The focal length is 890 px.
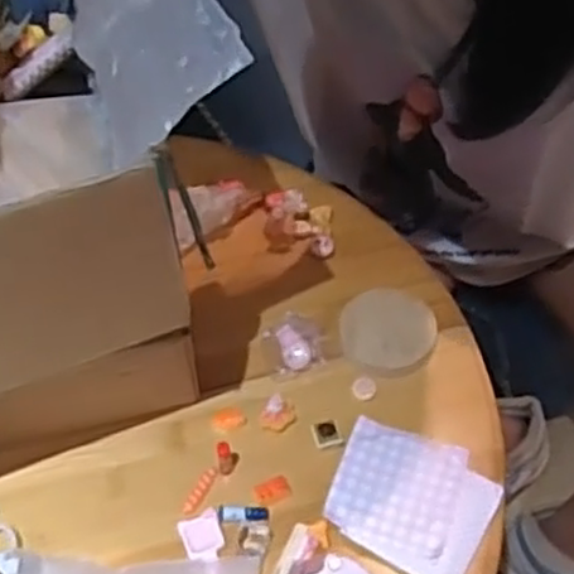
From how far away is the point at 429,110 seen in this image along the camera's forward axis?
66.5 centimetres

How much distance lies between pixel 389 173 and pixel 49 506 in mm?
413

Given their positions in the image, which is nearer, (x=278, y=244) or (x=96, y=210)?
(x=96, y=210)

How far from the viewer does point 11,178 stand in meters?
0.565

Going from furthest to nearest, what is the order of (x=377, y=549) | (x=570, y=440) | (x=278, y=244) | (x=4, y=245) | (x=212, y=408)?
(x=570, y=440)
(x=278, y=244)
(x=212, y=408)
(x=377, y=549)
(x=4, y=245)

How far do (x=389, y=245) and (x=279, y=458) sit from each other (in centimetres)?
19.2

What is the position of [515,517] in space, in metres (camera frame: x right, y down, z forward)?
(0.253, 0.256, 0.980)

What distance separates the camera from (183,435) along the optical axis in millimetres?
610

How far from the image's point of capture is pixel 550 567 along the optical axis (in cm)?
94.8

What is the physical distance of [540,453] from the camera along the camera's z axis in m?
1.031

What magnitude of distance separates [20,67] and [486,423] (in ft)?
1.283

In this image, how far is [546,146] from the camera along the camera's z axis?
0.642 metres

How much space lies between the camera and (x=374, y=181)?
826mm

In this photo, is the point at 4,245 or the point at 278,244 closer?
the point at 4,245

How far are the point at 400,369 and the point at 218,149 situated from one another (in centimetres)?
25.3

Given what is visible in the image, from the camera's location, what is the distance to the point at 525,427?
3.375 feet

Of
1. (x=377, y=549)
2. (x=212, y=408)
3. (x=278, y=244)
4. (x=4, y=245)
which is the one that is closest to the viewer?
(x=4, y=245)

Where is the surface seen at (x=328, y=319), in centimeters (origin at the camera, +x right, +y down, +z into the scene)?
(3.1, 2.4, 65.7)

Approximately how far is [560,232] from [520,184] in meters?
0.113

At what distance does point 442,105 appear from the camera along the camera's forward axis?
65.5cm

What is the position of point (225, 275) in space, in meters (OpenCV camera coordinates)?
(-0.047, -0.009, 0.685)

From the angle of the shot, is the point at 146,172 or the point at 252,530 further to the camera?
the point at 252,530

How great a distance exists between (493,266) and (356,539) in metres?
0.399
